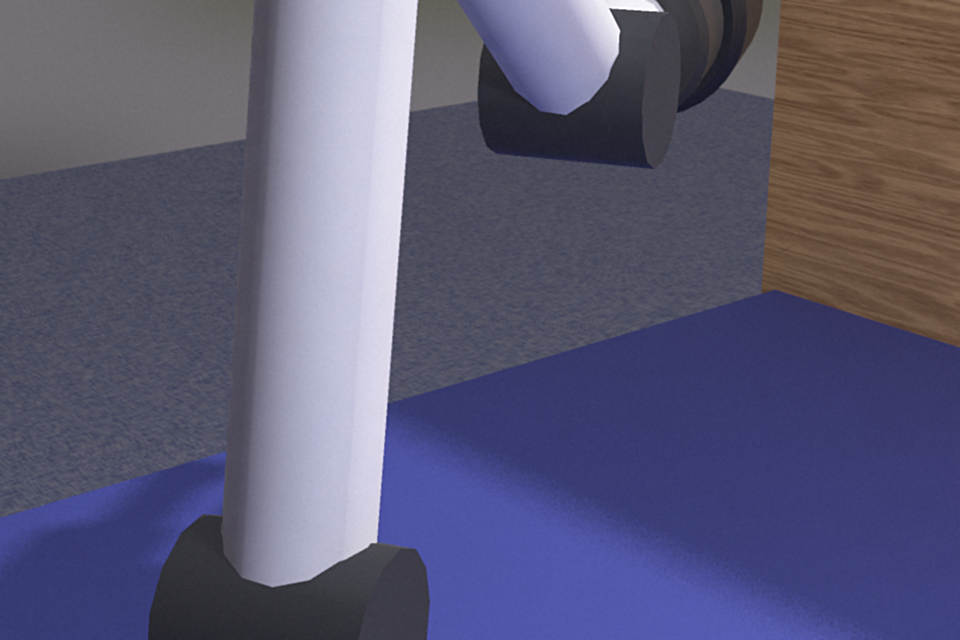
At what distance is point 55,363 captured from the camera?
11.934 ft

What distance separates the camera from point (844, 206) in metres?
1.113

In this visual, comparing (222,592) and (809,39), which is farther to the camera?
(809,39)

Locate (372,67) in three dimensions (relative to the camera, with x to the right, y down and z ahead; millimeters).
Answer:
(-27, -63, 436)

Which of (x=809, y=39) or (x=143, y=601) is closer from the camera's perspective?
(x=143, y=601)

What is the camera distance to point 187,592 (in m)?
0.455

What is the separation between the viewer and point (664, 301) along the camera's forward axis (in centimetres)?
407.3

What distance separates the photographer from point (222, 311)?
3.968 m

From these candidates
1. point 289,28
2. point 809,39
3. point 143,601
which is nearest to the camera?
point 289,28

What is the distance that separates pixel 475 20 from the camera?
55.1cm

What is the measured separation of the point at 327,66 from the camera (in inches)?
17.01

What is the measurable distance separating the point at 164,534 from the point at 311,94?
422mm

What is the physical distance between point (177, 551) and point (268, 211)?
0.314 feet

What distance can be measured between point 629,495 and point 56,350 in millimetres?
3016

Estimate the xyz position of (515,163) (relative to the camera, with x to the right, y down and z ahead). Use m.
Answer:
(0.108, -0.478, 5.324)

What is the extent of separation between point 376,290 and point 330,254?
0.67 inches

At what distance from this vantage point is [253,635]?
447 mm

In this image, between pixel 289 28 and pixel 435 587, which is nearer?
pixel 289 28

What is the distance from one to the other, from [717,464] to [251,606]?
1.578 feet

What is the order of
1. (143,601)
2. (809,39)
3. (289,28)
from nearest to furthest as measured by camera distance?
(289,28), (143,601), (809,39)

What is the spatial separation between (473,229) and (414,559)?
4169 millimetres

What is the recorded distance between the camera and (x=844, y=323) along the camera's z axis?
110.8cm

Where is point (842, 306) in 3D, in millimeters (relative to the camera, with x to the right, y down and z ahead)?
(235, -9, 1131)
